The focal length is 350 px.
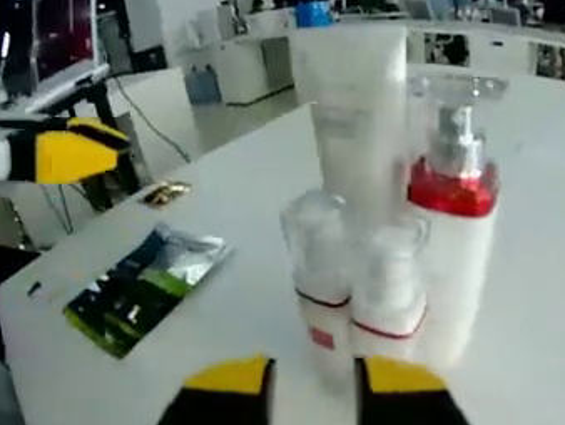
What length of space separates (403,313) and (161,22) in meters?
4.521

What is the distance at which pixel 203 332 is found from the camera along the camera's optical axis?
0.254m

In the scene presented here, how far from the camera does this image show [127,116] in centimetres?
180.3

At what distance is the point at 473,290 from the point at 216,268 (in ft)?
0.756

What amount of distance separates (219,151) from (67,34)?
377 mm

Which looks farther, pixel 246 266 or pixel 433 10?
pixel 433 10

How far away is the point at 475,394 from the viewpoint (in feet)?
0.537

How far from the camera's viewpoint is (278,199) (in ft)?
1.319

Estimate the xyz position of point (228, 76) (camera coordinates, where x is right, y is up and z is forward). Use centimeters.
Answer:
(-62.0, 150.1, 364.9)

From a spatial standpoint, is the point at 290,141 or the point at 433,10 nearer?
the point at 290,141

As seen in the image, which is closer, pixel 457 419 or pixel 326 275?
pixel 457 419

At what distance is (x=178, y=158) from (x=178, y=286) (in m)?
1.941

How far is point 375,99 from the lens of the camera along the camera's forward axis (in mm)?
138

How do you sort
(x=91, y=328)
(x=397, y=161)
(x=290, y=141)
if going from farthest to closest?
(x=290, y=141) → (x=91, y=328) → (x=397, y=161)

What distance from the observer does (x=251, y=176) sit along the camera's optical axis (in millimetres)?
469

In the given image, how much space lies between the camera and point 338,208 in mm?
146

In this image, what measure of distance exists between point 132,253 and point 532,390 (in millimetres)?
381

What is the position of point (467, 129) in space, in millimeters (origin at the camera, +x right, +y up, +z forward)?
(66, 30, 112)

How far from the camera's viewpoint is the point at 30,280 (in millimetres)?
354

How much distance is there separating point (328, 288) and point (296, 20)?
3.210m

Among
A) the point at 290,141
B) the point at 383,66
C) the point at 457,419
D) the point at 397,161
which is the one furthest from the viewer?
the point at 290,141

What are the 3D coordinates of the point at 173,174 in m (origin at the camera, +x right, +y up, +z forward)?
(-0.173, 0.058, 0.532)

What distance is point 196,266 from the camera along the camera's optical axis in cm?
32.1
